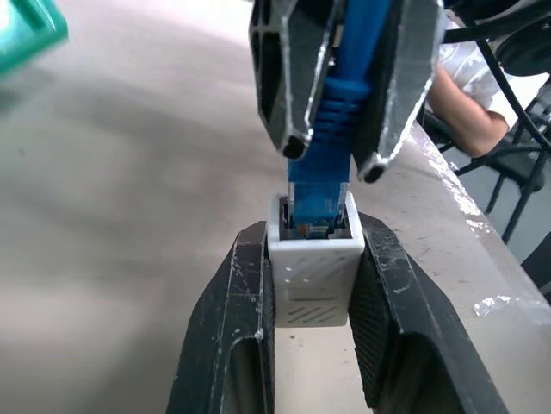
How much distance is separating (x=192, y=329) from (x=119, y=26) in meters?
0.238

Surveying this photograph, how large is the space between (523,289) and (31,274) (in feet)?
0.702

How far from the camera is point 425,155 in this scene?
0.263 meters

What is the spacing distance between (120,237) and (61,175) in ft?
0.116

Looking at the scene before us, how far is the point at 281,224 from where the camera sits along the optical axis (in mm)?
81

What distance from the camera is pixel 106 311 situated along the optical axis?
92mm

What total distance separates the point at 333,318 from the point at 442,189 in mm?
177

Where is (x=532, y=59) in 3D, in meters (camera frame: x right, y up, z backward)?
(0.154, 0.089, -0.202)

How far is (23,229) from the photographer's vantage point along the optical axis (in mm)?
101

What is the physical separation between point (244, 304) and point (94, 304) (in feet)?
0.177

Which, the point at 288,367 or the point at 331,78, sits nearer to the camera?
the point at 331,78

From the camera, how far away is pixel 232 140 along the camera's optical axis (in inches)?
6.90

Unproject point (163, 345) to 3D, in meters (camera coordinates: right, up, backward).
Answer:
(-0.030, -0.037, -0.090)

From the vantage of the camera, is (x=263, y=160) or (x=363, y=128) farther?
(x=263, y=160)

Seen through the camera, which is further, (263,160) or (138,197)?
(263,160)

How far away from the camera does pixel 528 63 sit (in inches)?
8.06

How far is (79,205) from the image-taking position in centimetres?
11.4

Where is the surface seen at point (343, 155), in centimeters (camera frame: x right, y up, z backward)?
(1.3, 1.0, -6.7)

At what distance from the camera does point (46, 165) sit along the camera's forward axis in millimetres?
122

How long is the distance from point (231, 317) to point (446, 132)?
869 mm

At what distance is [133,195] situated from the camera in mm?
125

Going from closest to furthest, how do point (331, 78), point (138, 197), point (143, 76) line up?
point (331, 78), point (138, 197), point (143, 76)

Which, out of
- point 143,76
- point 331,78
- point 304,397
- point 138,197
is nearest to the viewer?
point 331,78
